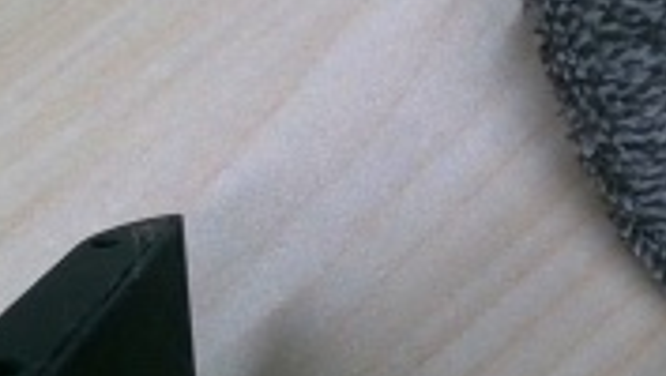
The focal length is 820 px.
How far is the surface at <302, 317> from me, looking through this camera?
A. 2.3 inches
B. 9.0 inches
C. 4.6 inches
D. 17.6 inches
C
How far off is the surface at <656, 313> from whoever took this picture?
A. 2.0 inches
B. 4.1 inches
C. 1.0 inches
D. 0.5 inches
B
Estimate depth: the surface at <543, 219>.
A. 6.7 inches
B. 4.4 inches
B
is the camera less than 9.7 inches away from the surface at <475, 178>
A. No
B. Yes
B
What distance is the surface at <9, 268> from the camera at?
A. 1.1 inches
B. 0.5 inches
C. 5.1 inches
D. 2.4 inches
C
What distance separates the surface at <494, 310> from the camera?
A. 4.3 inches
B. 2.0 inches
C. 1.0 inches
A
